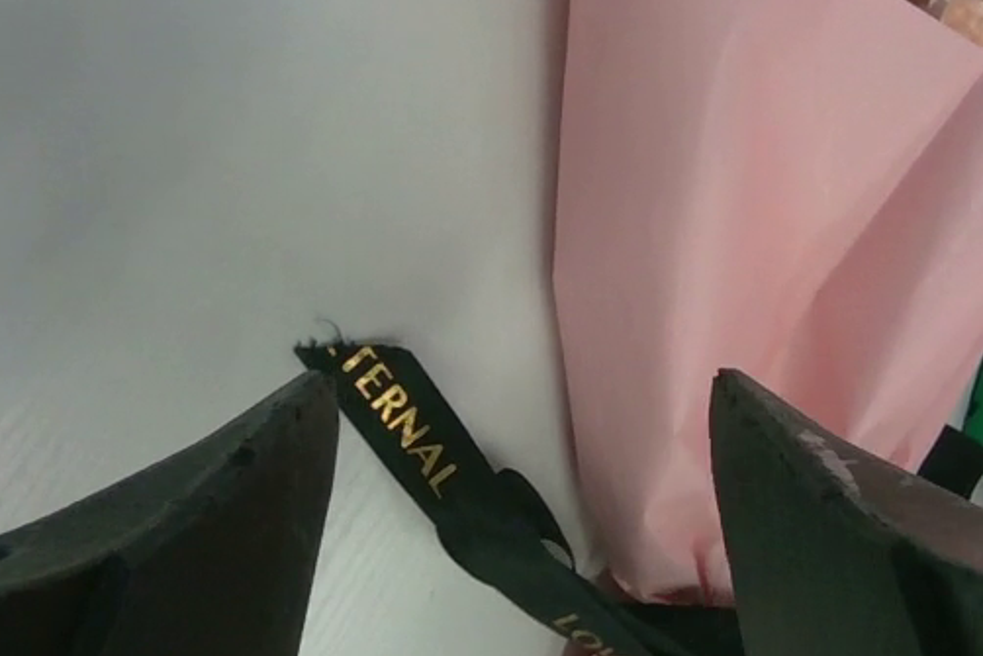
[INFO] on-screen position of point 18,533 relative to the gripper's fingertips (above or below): below
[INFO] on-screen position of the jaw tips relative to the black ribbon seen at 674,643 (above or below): above
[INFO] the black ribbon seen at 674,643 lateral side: right
